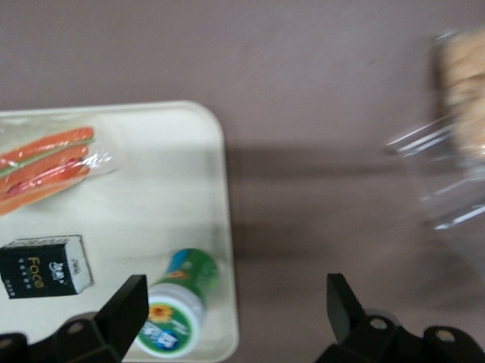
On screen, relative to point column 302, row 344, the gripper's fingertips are higher.
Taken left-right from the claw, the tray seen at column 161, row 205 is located 8.6 centimetres to the left.
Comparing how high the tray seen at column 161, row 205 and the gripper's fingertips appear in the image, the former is higher.
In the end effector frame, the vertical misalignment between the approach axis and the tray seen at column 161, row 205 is 0.2 centimetres up.
